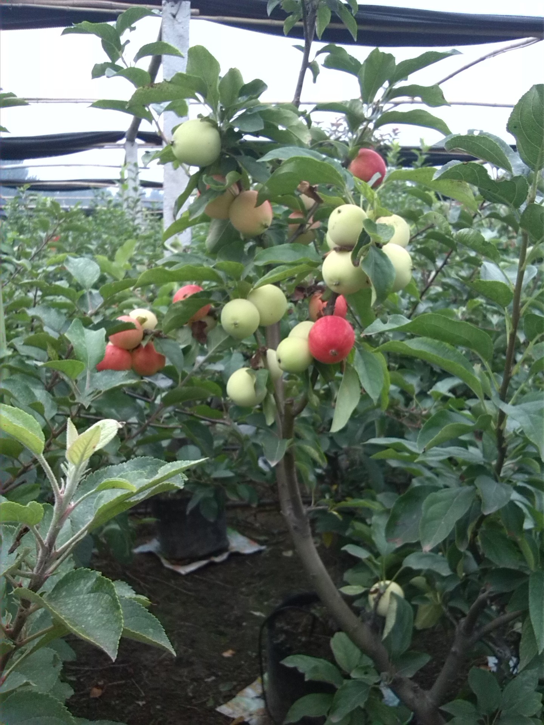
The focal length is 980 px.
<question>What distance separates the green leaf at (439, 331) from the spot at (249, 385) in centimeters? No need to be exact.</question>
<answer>24 cm</answer>
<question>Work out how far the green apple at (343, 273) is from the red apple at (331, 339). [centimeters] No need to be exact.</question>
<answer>7 cm</answer>
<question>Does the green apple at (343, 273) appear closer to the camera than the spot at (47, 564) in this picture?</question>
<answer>no</answer>
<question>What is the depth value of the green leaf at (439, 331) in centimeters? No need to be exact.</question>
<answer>97 cm</answer>
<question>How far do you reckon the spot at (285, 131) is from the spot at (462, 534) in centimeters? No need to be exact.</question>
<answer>49 cm</answer>
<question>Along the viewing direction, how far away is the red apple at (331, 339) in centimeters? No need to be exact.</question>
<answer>99 cm</answer>
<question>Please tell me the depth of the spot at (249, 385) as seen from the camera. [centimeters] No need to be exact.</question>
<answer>110 cm</answer>
